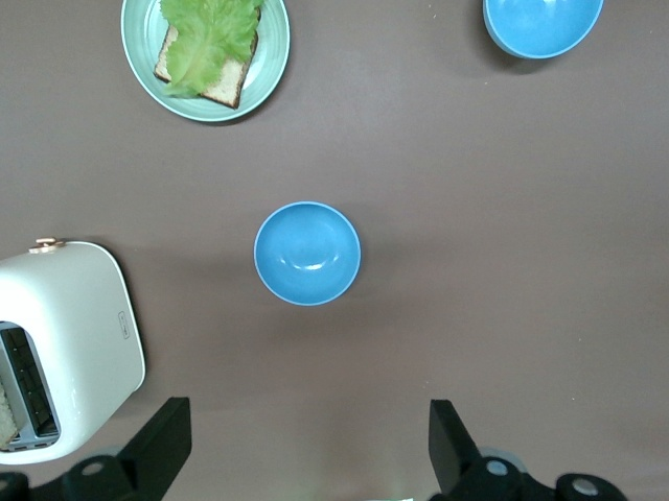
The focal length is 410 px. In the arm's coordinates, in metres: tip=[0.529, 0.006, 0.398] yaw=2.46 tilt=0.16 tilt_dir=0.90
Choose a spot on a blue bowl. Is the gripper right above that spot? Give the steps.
Blue bowl: at (307, 253)
Where the gripper would land: (329, 230)
Offset right in the picture ≈ -0.030 m
Offset up in the picture ≈ -0.031 m
Picture right, in the arm's axes = (cos(yaw), sin(yaw)) = (cos(2.46), sin(2.46)) = (-0.777, 0.630)
Picture up, in the arm's axes = (-sin(yaw), cos(yaw)) = (-0.630, -0.777)
Move = offset right * picture right + offset up * picture up = -0.030 * (-0.777, 0.630) + (-0.031) * (-0.630, -0.777) = (0.043, 0.005) m
Goal = tip + move = (0.529, 0.006) + (0.043, 0.005) = (0.572, 0.011) m
Distance to move = sqrt(0.043^2 + 0.005^2) = 0.043 m
Lined up (within 0.02 m)? 0.043 >= 0.02, so no
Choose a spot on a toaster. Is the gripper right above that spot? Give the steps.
Toaster: at (73, 365)
Where the gripper would land: (329, 230)
Offset right in the picture ≈ -0.276 m
Offset up in the picture ≈ -0.116 m
Picture right, in the arm's axes = (cos(yaw), sin(yaw)) = (cos(2.46), sin(2.46)) = (-0.777, 0.630)
Picture up, in the arm's axes = (-sin(yaw), cos(yaw)) = (-0.630, -0.777)
Move = offset right * picture right + offset up * picture up = -0.276 * (-0.777, 0.630) + (-0.116) * (-0.630, -0.777) = (0.288, -0.084) m
Goal = tip + move = (0.529, 0.006) + (0.288, -0.084) = (0.817, -0.078) m
Distance to move = sqrt(0.288^2 + (-0.084)^2) = 0.300 m
Lined up (within 0.02 m)? 0.300 >= 0.02, so no
